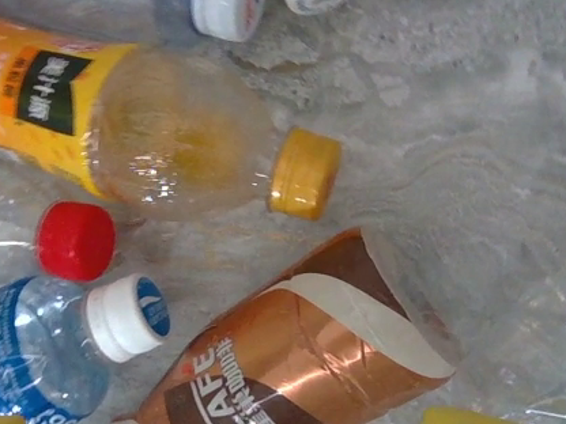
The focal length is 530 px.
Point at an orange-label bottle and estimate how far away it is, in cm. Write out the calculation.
Location: (79, 99)
Endpoints: (77, 181), (114, 43)
Apparent size = √((114 − 77)² + (181 − 43)²) = 143 px
True size ≈ 5.2 cm
Depth = focal length × true size ÷ apparent size = 530 × 5.2 ÷ 143 = 19.3 cm
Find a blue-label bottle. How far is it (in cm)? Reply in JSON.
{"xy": [12, 364], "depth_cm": 19.2}
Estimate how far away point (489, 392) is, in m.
0.20
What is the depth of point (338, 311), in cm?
15.4
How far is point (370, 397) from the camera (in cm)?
15.7
